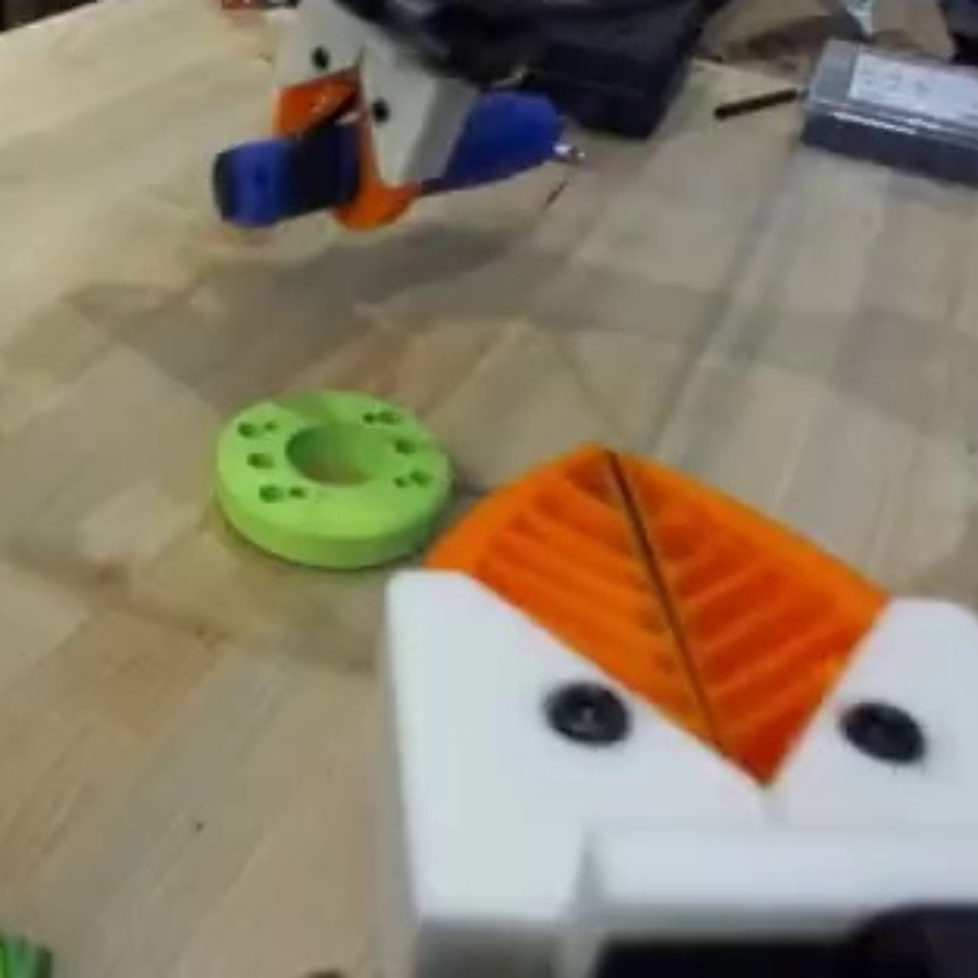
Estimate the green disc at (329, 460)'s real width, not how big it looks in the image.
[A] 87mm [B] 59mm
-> [A]
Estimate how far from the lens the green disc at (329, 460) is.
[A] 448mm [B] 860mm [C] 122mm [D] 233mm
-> [A]
